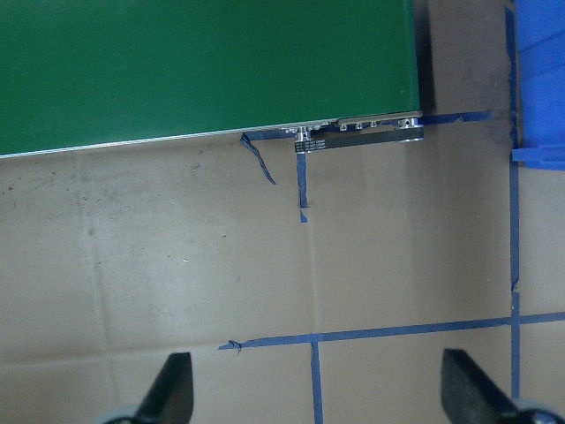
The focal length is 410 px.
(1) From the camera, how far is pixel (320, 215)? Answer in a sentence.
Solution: The depth is 46.4 centimeters.
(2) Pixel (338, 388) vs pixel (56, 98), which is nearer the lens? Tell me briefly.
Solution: Pixel (56, 98), it seems.
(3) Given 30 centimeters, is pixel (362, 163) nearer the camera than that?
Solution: No
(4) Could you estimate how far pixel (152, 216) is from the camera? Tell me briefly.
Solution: Roughly 46.4 centimeters.
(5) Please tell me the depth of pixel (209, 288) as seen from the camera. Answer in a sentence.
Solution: Pixel (209, 288) sits about 47.4 centimeters away.
